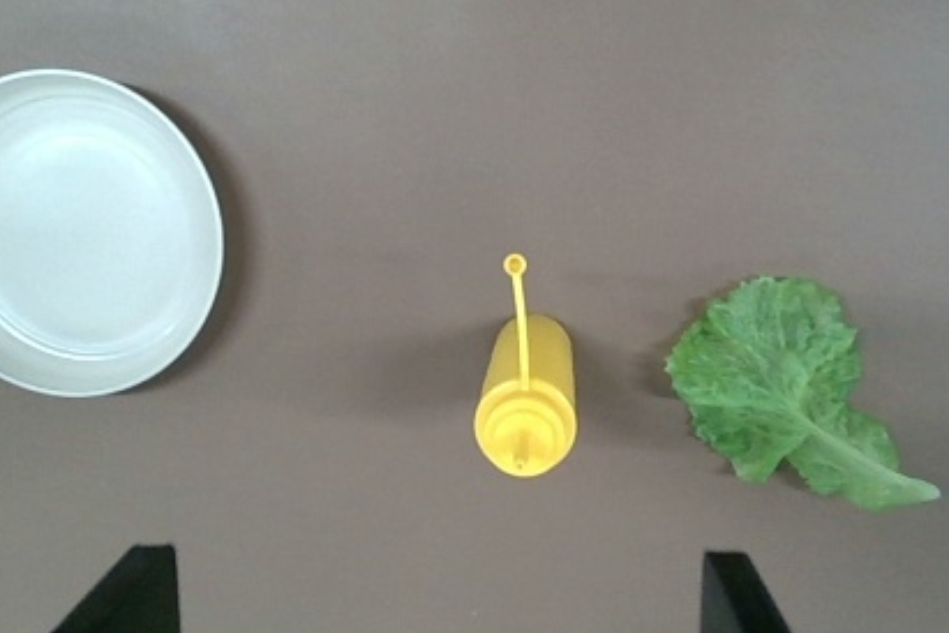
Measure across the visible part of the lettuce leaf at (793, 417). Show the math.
Physical size: about 13.8 cm
Endpoints: (728, 291), (833, 494)
Apparent size = sqrt((833 - 728)^2 + (494 - 291)^2) = 229 px
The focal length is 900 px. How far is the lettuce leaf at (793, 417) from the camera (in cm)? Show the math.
Depth = focal length * physical size / apparent size = 900 * 13.8 / 229 = 54.2 cm
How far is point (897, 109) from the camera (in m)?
0.520
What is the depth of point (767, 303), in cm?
53.2
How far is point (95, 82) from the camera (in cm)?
52.1
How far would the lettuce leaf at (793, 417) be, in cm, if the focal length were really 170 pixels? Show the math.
Depth = focal length * physical size / apparent size = 170 * 13.8 / 229 = 10.2 cm
